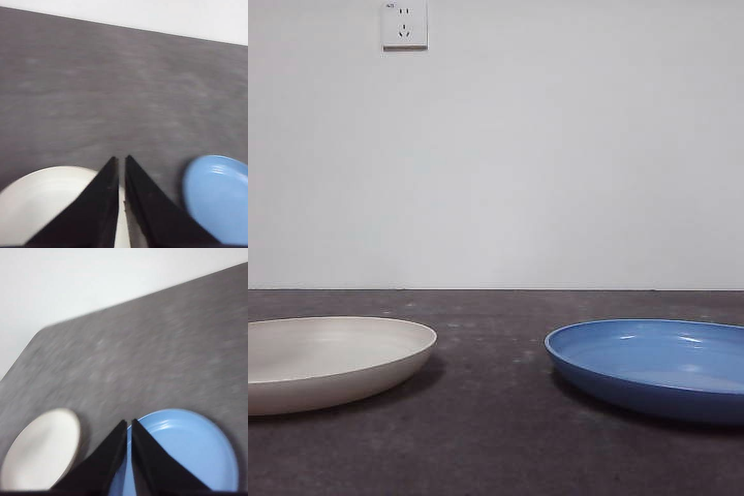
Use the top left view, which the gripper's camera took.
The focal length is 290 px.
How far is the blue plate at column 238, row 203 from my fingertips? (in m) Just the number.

0.448

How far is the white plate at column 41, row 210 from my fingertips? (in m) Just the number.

0.302

